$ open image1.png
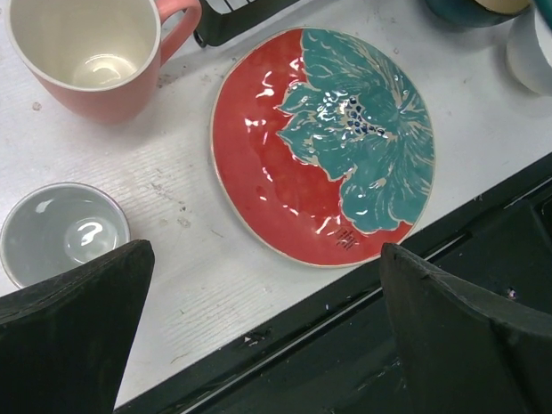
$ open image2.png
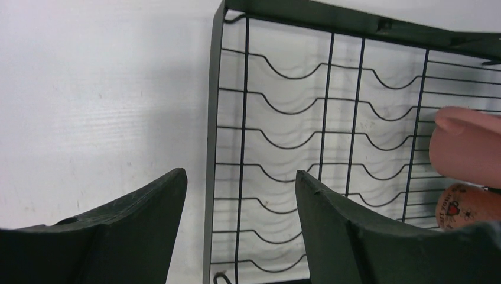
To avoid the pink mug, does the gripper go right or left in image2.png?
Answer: Left.
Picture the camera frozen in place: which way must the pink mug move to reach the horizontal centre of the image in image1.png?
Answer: Right.
